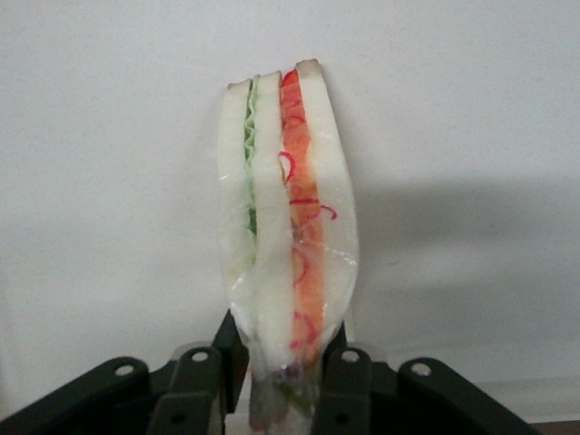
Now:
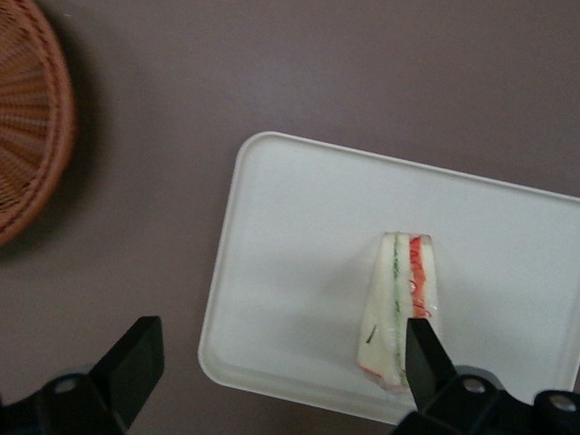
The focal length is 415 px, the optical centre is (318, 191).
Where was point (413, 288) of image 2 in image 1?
[287, 168]
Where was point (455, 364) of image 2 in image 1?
[447, 293]
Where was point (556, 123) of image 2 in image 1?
out of view
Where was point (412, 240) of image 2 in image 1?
[283, 80]
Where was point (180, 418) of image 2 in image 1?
out of view
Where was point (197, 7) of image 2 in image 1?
out of view
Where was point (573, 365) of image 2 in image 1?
out of view
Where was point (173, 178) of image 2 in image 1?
out of view
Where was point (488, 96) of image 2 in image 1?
out of view
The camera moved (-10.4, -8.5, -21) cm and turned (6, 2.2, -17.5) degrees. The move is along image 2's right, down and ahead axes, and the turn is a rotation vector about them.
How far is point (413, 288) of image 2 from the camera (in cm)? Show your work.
Match in image 1: (287, 168)
Lens distortion: small
Without the rotation = (287, 168) rotated by (-6, -2.2, 17.5) degrees = (273, 200)
Shift in x = 273 - 413 = -140 px
Pixels from centre = 273 - 318 = -45 px
Depth = (focal length × move right - pixels from centre × move ahead) / shift = (415 × (-10.4) - (-45) × (-21)) / (-140) = (-4316 - 945) / (-140) = -5261 / (-140) = 37.6 cm
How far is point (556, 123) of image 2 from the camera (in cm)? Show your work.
Match in image 1: out of view, so can't triangulate
Depth ≈ 40.7 cm
